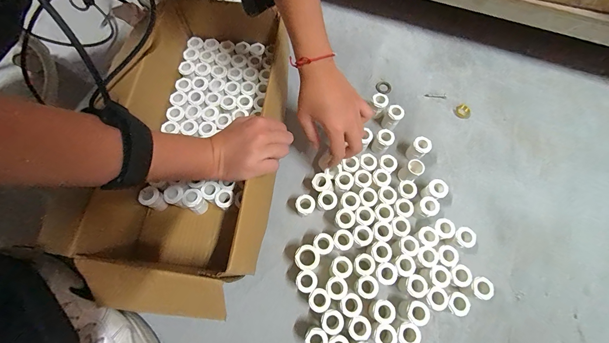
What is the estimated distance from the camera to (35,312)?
230 mm

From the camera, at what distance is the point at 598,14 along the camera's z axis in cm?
41.7

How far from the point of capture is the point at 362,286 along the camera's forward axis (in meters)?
0.345

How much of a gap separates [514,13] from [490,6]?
3.8 cm

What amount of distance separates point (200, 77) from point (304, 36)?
22.7 cm

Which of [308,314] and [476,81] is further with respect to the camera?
[476,81]

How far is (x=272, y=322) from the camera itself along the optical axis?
1.198 feet

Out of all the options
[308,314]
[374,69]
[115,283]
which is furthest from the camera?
[374,69]

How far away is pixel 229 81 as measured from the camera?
45.1 centimetres

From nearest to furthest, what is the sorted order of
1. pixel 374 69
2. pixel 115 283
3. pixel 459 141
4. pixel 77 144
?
pixel 77 144, pixel 115 283, pixel 459 141, pixel 374 69

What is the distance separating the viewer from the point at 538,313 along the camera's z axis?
364 mm

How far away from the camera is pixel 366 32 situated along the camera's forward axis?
545 mm

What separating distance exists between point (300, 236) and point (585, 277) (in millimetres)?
391

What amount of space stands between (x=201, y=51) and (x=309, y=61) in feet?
0.819

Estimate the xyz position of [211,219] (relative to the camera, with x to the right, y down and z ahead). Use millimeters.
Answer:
(-134, 69, 406)

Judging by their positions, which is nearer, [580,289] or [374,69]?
[580,289]

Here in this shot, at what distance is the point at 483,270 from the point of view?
1.254ft

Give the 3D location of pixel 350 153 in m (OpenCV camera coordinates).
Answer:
(0.060, -0.023, 0.365)

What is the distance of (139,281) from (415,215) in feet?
1.170

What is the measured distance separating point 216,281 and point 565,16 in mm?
613

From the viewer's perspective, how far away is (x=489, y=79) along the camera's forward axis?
494 millimetres

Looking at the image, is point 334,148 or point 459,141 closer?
point 334,148

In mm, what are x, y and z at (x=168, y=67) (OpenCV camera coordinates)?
(-252, -193, 523)
